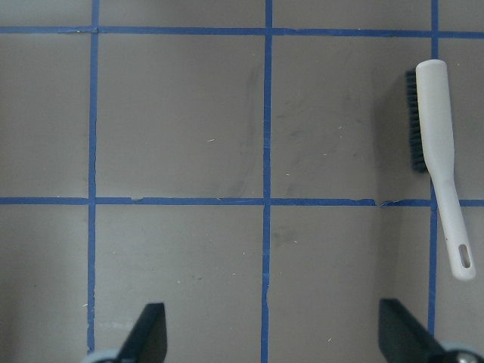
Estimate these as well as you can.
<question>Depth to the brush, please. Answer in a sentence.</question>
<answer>I'd say 17.4in.</answer>
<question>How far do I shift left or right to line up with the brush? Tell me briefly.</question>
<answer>Something like 8.8in to the right.</answer>
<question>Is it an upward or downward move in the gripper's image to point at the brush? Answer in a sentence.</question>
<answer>Shift up, then it points at the brush.</answer>
